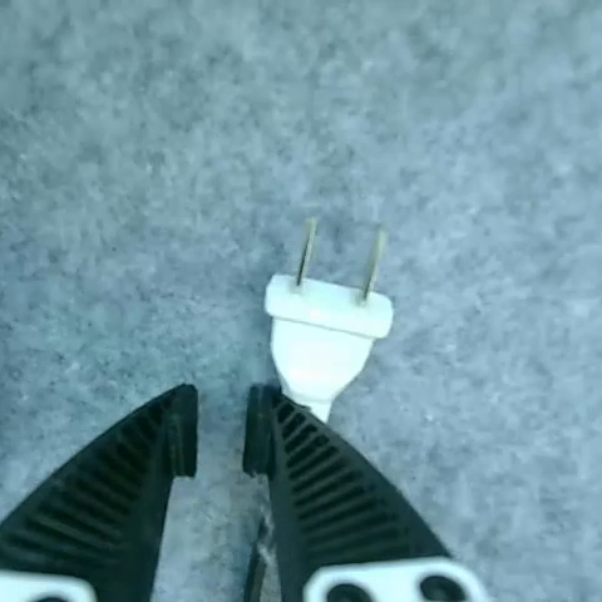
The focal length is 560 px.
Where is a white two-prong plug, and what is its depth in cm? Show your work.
Position in the image: (327, 325)
Endpoints: (278, 274), (373, 340)
Apparent size = sqrt((373 - 278)^2 + (340 - 274)^2) = 116 px
Actual size: about 2.2 cm
Distance = focal length * actual size / apparent size = 560 * 2.2 / 116 = 10.6 cm
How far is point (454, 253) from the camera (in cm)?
11.2
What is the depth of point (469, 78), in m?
0.105
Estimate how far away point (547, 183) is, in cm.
10.8
